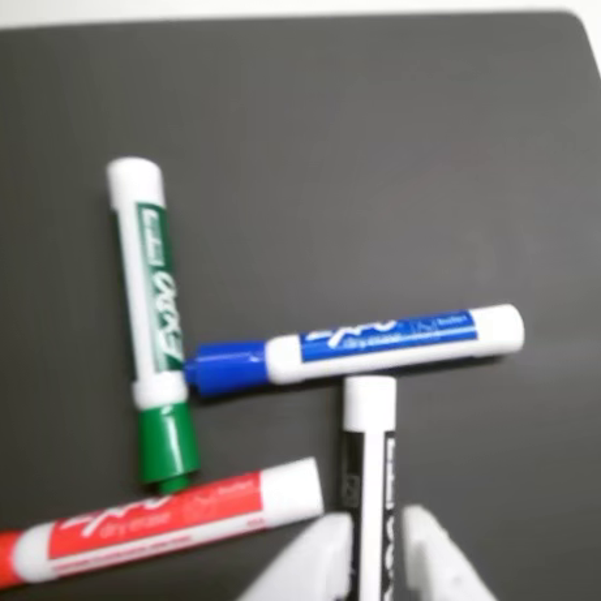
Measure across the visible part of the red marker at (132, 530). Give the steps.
True size ~ 1.7 cm
Edges: (127, 504), (139, 558)
Apparent size = sqrt((139 - 127)**2 + (558 - 504)**2) = 55 px
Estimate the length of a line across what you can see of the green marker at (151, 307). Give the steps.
True size ~ 11.9 cm
Edges: (135, 158), (172, 492)
Apparent size = sqrt((172 - 135)**2 + (492 - 158)**2) = 336 px
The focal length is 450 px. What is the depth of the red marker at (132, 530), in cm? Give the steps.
Depth = focal length * true size / apparent size = 450 * 1.7 / 55 = 13.9 cm
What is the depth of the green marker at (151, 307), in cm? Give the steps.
Depth = focal length * true size / apparent size = 450 * 11.9 / 336 = 15.9 cm
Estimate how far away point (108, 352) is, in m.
0.168
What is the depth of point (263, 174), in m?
0.192
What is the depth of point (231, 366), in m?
0.155
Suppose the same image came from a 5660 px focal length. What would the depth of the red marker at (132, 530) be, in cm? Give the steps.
Depth = focal length * true size / apparent size = 5660 * 1.7 / 55 = 174.9 cm
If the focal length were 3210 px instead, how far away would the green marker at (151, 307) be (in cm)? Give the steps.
Depth = focal length * true size / apparent size = 3210 * 11.9 / 336 = 113.7 cm
